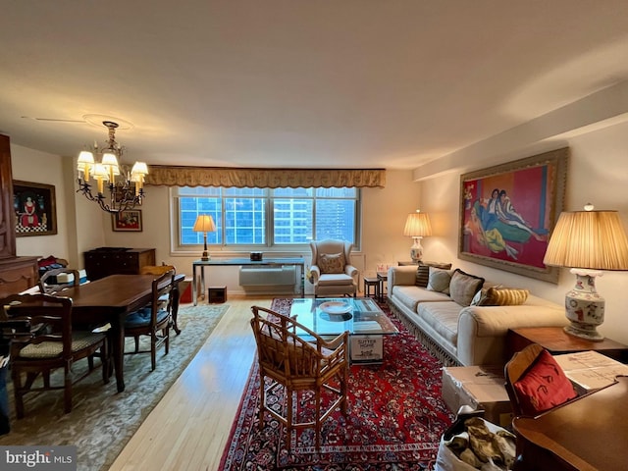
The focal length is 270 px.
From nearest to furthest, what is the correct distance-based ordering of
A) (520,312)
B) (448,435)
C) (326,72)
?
(448,435) < (326,72) < (520,312)

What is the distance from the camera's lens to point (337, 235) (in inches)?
212

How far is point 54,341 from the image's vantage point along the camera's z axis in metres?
1.99

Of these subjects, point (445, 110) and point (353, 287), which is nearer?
point (445, 110)

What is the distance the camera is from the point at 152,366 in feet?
8.38

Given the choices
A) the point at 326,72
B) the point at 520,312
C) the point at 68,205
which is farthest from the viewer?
the point at 68,205

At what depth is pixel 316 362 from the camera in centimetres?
165

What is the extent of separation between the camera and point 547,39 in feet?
4.43

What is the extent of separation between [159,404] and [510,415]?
242cm

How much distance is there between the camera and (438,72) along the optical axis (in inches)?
65.7

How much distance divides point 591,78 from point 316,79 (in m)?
1.74

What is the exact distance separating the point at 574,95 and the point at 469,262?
7.16ft

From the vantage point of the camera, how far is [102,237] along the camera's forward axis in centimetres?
488

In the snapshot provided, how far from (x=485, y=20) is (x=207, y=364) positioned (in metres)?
3.21

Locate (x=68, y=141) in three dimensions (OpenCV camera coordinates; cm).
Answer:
(-298, -114, 333)

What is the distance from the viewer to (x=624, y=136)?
1963mm

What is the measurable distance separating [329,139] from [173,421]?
2945 mm

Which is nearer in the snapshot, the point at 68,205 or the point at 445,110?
the point at 445,110

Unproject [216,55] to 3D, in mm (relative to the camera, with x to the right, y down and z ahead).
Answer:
(-538, -991, 1510)

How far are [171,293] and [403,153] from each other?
345 cm

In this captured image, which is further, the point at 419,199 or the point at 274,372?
the point at 419,199

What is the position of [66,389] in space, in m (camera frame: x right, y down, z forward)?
(-1.77, 1.10, 1.96)

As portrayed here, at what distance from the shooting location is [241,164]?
4594mm
